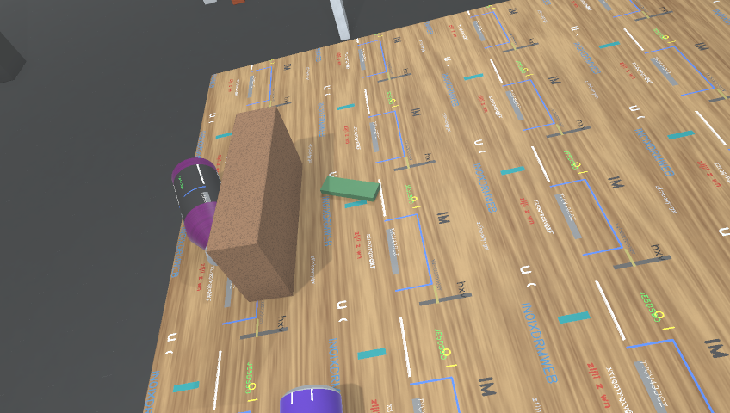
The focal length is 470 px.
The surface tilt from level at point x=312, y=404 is 18 degrees.
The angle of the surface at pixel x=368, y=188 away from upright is 90 degrees.
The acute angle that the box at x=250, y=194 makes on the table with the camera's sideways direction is 88 degrees.
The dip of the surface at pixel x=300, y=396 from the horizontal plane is 3 degrees.
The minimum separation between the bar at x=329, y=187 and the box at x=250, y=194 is 2.8cm.
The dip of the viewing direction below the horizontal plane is 49 degrees.
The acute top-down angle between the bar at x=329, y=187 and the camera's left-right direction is 21 degrees.
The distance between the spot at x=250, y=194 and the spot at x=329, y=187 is 13.7cm.
